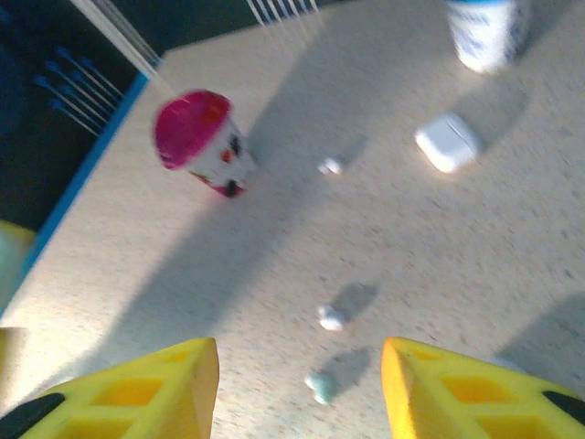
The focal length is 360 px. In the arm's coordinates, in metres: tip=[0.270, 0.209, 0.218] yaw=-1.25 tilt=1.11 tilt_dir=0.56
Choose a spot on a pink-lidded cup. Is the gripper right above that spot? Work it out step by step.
Pink-lidded cup: pixel (197, 139)
Spot straight below the gripper: (428, 422)
Gap right in the image ≈ -0.160 m
Gap up in the image ≈ 0.252 m
Image right, in the arm's axes = (cos(yaw), sin(yaw)) = (cos(-1.25), sin(-1.25)) = (0.315, -0.949)
Image up, in the arm's axes = (-sin(yaw), cos(yaw)) = (0.949, 0.315)
Move = gap right × image right + gap up × image up = -0.160 × (0.315, -0.949) + 0.252 × (0.949, 0.315) = (0.189, 0.231) m
New position = tip + move = (0.270, 0.209) + (0.189, 0.231) = (0.459, 0.440) m
Distance to move = √(0.189² + 0.231²) = 0.298 m
Lined up (within 0.02 m)? 0.298 ≥ 0.02, so no
